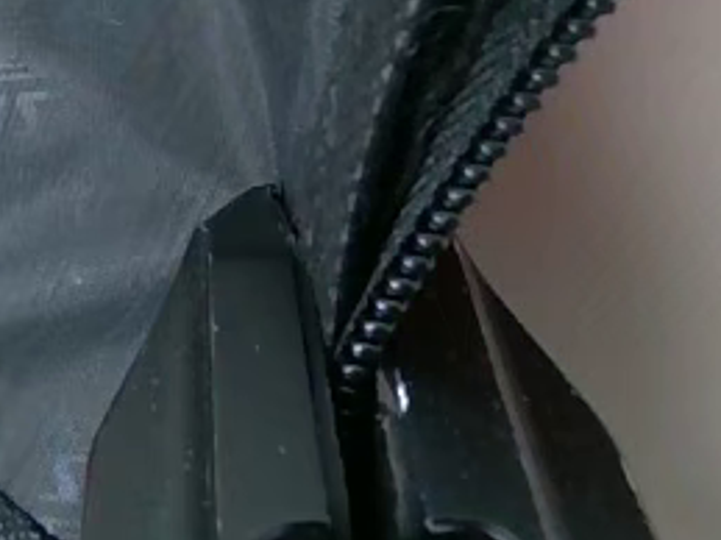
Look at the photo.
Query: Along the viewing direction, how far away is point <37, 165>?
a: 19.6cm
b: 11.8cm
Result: b: 11.8cm
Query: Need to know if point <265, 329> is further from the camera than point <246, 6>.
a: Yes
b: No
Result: b: No
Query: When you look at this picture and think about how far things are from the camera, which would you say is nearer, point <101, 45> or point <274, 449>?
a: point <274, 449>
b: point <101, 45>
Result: a: point <274, 449>
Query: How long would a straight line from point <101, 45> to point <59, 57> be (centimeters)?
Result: 0.6cm.
